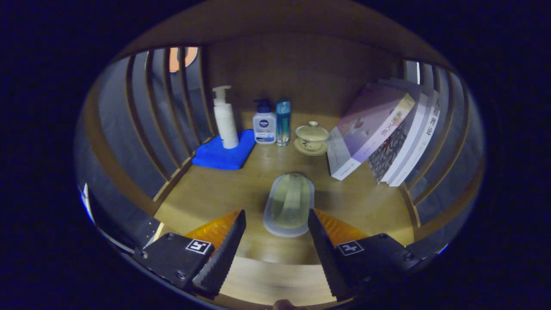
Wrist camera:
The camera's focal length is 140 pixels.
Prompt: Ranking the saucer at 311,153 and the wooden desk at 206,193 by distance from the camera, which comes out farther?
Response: The saucer.

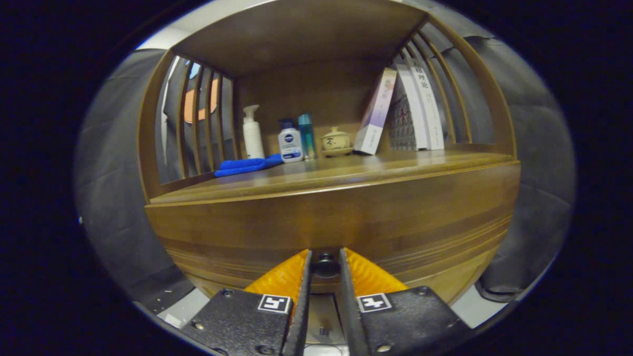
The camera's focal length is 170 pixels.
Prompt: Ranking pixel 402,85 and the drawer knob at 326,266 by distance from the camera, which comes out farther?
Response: Pixel 402,85.

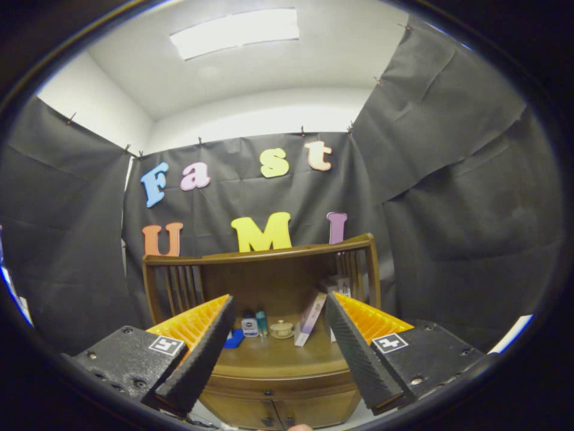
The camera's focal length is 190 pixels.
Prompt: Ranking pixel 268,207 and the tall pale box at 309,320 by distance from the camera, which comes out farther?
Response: Pixel 268,207.

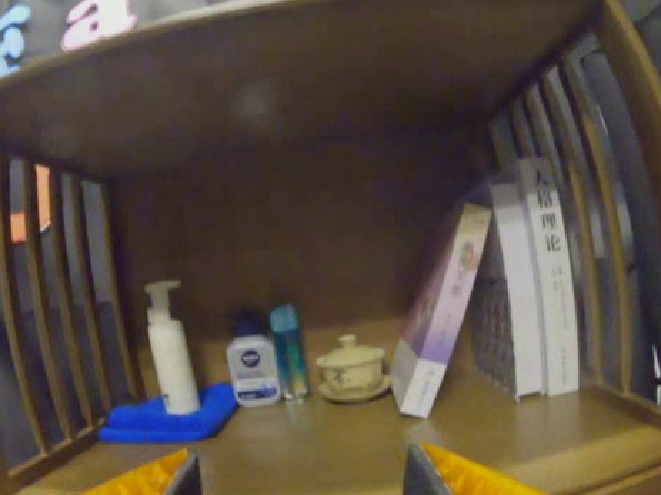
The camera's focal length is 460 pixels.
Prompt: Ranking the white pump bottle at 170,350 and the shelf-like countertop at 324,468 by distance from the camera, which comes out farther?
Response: The white pump bottle.

